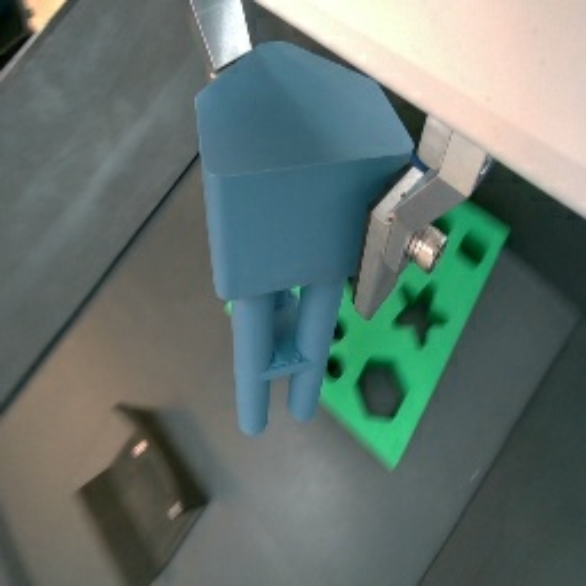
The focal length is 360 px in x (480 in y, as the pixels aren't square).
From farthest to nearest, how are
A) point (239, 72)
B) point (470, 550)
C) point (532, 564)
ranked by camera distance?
point (470, 550), point (532, 564), point (239, 72)

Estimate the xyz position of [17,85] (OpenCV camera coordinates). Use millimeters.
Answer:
(-343, -198, 452)

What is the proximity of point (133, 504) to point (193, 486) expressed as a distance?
8.8cm

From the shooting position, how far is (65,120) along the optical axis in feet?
1.558

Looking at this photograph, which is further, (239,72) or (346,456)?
(346,456)

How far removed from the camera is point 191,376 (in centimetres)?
47.1

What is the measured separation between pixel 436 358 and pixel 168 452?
31.3 centimetres

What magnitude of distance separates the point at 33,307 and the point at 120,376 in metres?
0.146

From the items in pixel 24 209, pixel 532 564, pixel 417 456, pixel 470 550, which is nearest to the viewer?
pixel 532 564

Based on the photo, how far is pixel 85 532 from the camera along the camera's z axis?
45.1cm

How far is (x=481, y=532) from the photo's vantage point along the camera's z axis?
35.3 cm

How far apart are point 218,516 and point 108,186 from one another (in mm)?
367

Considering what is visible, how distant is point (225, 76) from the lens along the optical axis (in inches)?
5.46

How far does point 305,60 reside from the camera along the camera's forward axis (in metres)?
0.143

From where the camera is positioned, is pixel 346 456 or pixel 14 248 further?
pixel 14 248

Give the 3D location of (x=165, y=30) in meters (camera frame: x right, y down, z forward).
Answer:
(-0.170, -0.278, 0.500)

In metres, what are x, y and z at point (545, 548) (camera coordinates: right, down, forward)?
(0.229, 0.169, 0.312)

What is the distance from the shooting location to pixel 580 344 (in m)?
0.386

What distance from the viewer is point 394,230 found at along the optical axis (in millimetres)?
107

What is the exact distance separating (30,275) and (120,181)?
0.155 meters

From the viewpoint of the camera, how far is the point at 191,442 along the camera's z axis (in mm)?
451

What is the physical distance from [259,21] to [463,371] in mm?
474

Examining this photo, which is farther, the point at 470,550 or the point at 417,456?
the point at 417,456
